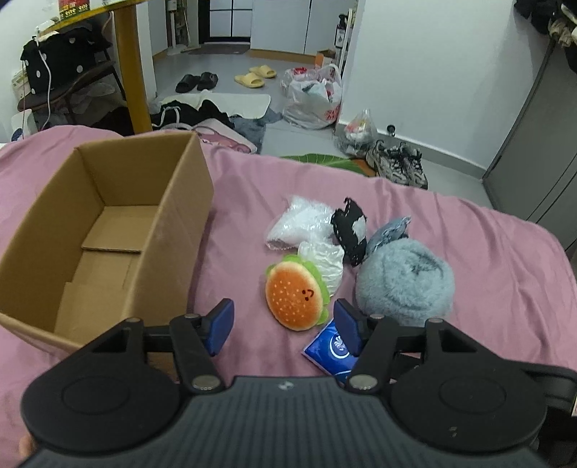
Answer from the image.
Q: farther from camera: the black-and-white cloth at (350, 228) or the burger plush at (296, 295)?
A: black-and-white cloth
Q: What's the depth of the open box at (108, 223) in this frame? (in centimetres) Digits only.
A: 25.9
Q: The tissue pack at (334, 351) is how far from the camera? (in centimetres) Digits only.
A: 19.0
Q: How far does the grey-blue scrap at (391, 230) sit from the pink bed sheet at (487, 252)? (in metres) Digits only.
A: 0.180
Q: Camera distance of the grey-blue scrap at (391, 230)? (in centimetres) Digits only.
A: 22.9
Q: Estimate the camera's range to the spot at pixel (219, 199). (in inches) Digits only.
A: 11.4
